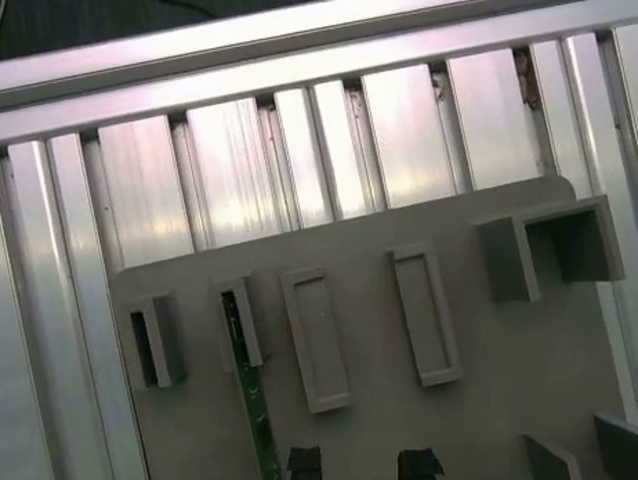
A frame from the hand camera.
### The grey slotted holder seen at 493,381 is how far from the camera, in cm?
23.3 centimetres

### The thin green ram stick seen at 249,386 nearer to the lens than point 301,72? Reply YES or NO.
YES

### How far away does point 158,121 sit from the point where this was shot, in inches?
9.7 inches

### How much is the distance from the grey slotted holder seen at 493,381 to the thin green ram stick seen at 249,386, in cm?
10.5 centimetres

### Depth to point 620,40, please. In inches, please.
9.9 inches

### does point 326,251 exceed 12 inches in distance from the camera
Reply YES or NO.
NO

